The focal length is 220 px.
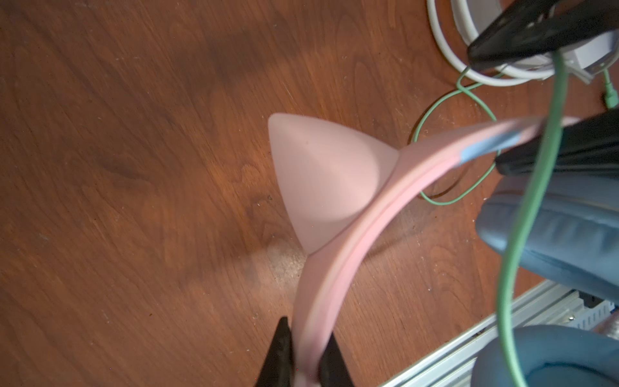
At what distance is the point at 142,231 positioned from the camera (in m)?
0.190

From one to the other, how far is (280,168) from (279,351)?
0.191ft

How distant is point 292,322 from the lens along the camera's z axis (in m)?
0.078

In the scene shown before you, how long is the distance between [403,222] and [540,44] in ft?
0.576

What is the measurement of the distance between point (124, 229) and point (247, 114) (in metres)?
0.140

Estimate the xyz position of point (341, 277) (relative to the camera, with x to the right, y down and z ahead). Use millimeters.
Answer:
(11, 21, 65)

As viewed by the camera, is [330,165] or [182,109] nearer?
[330,165]

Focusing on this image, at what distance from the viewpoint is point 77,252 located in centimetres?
18.2

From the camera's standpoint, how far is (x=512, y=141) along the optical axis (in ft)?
0.235

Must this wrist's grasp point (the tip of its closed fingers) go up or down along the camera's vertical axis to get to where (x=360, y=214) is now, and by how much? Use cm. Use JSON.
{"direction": "up", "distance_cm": 4.7}

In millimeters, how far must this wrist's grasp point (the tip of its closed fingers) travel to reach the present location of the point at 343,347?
205

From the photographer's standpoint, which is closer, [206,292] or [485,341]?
[206,292]

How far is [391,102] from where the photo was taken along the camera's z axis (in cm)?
21.8

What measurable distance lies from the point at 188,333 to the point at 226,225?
0.359 ft

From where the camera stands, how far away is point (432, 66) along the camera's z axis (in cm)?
22.1

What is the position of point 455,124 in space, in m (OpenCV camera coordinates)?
(0.166, -0.079, 0.238)

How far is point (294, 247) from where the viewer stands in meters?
0.223

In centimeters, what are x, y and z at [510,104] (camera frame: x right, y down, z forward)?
(23.6, -10.4, 24.9)

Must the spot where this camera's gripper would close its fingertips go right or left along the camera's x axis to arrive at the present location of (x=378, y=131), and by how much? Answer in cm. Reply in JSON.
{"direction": "right", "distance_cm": 7.6}

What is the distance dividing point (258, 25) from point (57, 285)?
0.266 metres

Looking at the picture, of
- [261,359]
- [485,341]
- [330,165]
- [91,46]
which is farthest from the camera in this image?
[485,341]

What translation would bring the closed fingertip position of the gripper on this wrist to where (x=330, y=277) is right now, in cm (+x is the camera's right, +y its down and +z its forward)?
(0.9, -3.0, -2.9)

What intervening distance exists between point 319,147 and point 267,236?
0.157 m

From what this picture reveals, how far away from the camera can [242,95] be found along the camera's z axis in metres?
0.188

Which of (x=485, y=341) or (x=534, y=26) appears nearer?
(x=534, y=26)

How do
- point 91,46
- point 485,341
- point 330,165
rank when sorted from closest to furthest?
point 330,165
point 91,46
point 485,341

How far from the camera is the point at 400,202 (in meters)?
0.064
